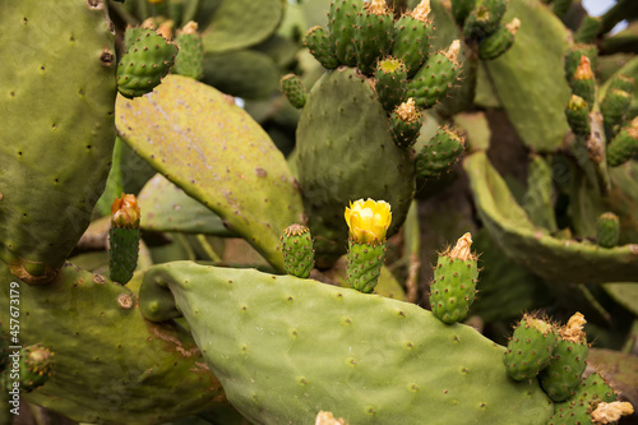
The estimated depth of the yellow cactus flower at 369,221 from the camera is 103 cm.
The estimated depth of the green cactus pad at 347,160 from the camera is 120 cm.
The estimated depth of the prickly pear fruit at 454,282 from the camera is 99 cm.
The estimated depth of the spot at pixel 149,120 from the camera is 129 cm.
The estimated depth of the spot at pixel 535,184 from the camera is 160 cm.
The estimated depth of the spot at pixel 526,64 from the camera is 161 cm.
